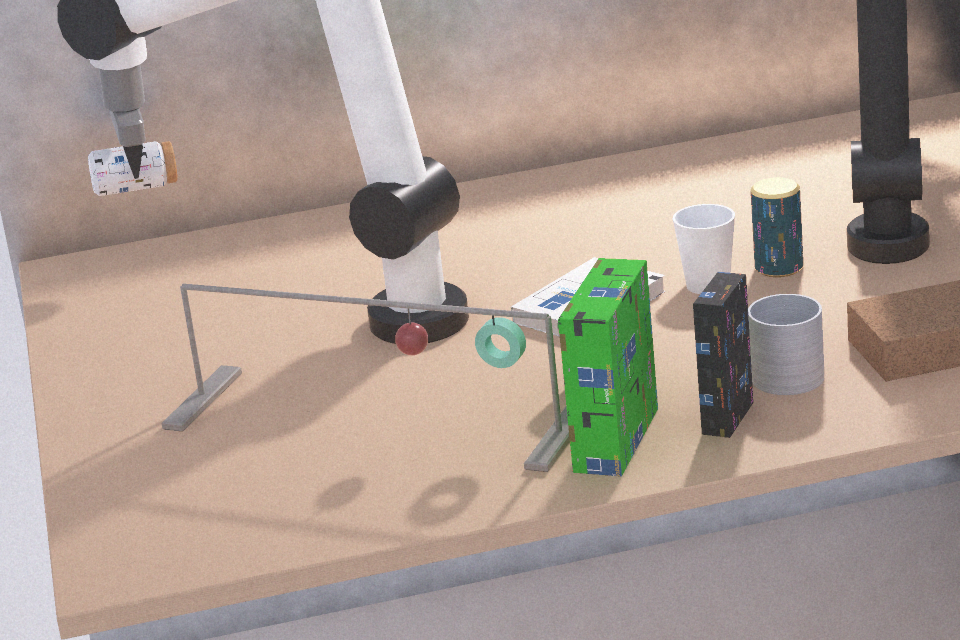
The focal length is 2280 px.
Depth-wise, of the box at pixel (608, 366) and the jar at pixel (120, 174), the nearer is the box.
